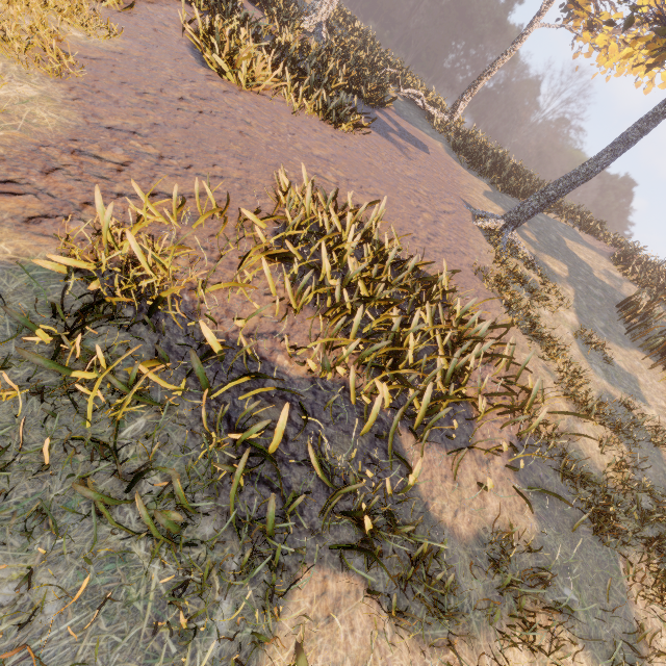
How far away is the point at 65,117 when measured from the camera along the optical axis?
5734mm

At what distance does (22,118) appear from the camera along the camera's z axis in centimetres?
524

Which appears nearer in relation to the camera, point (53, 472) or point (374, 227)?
point (53, 472)

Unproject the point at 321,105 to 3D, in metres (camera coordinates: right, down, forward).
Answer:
(-0.41, -7.75, 11.34)

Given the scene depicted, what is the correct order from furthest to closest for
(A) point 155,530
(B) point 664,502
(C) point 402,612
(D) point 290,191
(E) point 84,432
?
(B) point 664,502
(D) point 290,191
(C) point 402,612
(E) point 84,432
(A) point 155,530

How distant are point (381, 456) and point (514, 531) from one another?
197 centimetres

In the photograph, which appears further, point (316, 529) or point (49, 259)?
point (49, 259)

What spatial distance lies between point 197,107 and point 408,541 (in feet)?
31.3

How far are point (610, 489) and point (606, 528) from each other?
4.23ft

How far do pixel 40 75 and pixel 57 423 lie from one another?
719cm

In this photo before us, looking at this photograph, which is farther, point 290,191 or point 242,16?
point 242,16

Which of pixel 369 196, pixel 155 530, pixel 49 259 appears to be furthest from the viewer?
pixel 369 196

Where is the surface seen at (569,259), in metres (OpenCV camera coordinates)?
(11.50, -3.56, 16.17)

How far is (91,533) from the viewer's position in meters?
2.54

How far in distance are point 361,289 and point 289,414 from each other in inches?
110

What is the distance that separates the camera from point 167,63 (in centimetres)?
858

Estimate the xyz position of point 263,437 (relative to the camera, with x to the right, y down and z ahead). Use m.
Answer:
(-0.77, 1.16, 3.69)

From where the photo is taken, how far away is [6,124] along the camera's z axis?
4992mm

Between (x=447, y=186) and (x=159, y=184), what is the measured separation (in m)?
13.0

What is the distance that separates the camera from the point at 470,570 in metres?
3.86

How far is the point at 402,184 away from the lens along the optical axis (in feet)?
38.8

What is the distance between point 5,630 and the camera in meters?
2.09

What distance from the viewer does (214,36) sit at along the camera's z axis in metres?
10.0
